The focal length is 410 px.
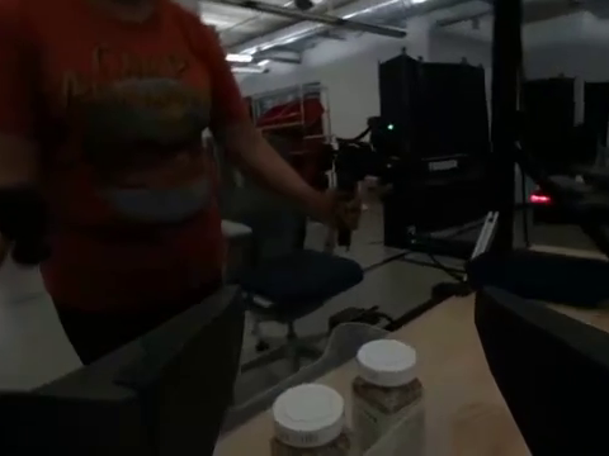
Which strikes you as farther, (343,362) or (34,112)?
(34,112)

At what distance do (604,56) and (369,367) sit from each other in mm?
5298

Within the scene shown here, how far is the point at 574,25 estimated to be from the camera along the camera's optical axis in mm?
4267

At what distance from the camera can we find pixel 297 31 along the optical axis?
5.073 meters

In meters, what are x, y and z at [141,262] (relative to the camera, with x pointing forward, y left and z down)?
(0.757, 0.293, 0.063)

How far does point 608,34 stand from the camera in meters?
4.085

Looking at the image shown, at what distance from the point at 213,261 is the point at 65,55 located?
434 mm

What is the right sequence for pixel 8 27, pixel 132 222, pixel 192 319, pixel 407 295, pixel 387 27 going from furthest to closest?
1. pixel 387 27
2. pixel 407 295
3. pixel 132 222
4. pixel 8 27
5. pixel 192 319

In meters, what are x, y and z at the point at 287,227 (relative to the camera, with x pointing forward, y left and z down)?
(2.106, 0.084, -0.003)

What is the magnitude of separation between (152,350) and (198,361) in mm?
11

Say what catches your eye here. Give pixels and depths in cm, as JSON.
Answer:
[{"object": "red shirt", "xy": [133, 141], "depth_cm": 68.5}]

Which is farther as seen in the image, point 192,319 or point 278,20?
point 278,20

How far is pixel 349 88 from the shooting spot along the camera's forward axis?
16.375ft

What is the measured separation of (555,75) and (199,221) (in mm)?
5039

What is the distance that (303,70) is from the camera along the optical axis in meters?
5.167

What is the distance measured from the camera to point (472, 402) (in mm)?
412

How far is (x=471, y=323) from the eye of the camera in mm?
576

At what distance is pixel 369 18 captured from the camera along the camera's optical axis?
4823 mm
